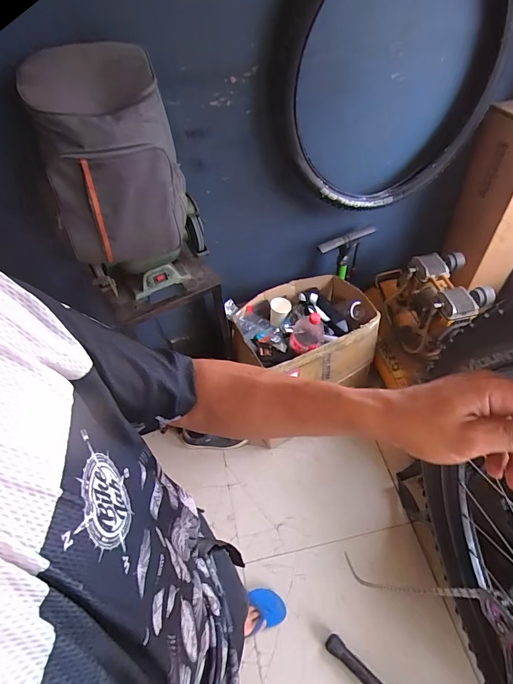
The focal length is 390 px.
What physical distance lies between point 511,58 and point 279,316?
2.962 ft

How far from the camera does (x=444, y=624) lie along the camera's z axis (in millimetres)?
1067

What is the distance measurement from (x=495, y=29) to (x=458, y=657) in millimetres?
1552

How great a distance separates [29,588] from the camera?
20.3cm

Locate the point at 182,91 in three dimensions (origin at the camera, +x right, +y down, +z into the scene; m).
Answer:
(-0.173, -0.586, 0.904)

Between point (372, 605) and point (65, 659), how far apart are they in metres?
1.211

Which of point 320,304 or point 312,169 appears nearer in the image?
point 312,169

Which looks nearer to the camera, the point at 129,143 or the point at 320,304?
the point at 129,143

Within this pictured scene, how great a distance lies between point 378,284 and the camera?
4.898 ft

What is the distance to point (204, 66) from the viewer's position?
2.678ft

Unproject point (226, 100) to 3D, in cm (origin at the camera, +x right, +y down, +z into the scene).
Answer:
(-7.0, -57.2, 91.5)

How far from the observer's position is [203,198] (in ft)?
3.689

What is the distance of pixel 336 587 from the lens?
1.196 meters

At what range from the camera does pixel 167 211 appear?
83.3 centimetres

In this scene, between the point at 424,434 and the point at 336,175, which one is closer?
the point at 424,434

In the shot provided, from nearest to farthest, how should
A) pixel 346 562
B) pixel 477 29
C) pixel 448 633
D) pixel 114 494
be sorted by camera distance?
pixel 114 494 < pixel 477 29 < pixel 448 633 < pixel 346 562

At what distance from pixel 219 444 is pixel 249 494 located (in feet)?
0.686

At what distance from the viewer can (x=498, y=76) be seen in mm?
998

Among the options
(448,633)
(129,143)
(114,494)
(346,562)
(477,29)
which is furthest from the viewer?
(346,562)

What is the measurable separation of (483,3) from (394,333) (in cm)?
89.5

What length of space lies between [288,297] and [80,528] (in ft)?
3.854

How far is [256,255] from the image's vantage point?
4.304ft

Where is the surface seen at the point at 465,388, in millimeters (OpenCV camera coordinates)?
(155, 34, 287)
